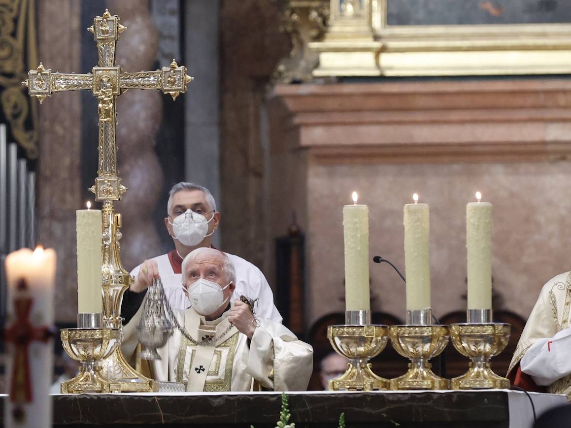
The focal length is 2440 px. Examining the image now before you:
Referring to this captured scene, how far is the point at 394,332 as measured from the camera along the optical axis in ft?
22.8

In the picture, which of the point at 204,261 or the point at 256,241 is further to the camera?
the point at 256,241

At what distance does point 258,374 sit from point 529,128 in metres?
7.01

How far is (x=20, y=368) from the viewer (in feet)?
9.29

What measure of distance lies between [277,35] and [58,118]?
6.97 feet

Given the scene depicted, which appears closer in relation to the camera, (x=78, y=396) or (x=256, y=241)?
(x=78, y=396)

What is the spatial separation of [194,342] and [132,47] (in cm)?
626

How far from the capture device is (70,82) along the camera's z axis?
7893mm

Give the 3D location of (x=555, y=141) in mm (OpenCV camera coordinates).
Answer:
(1591, -429, 14369)

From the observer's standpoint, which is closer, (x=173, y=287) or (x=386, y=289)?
(x=173, y=287)

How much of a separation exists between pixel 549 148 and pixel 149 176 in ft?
7.77

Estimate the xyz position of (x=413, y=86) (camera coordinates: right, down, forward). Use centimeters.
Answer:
(75, -75, 1432)

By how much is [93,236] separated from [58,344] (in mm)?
6464

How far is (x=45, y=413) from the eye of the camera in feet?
9.24

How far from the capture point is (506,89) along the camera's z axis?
14.3m

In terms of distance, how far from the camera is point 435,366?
1243 cm

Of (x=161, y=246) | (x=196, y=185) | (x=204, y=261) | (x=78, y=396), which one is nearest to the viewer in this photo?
(x=78, y=396)

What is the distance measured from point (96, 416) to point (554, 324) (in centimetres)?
303

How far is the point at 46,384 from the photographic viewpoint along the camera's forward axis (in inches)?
113

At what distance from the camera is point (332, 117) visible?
14421 mm

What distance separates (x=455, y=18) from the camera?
48.3 feet

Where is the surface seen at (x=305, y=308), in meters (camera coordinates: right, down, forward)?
(0.12, 0.56, 14.51)

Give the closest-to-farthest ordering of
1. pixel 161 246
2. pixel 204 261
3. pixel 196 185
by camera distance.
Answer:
1. pixel 204 261
2. pixel 196 185
3. pixel 161 246
